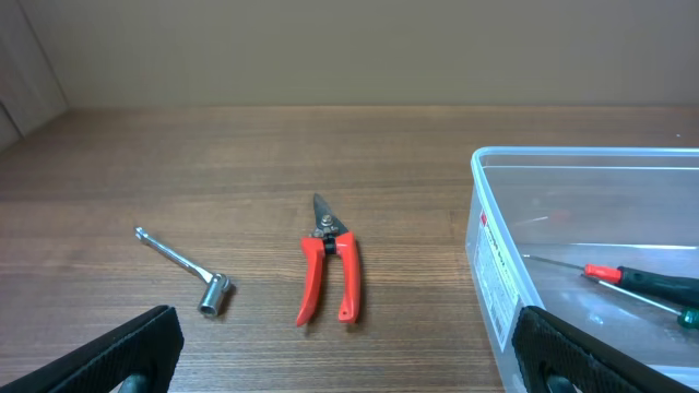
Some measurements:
What is the projected distance from the fingertips to the red pliers at pixel (331, 240) along the approach direction?
0.214 metres

Tool tip moves 0.3 metres along its heading. Still short of the container at pixel (579, 206) afterwards?
no

Tell me the along-axis distance from the gripper's tips to the printed label at pixel (500, 295).
0.092 metres

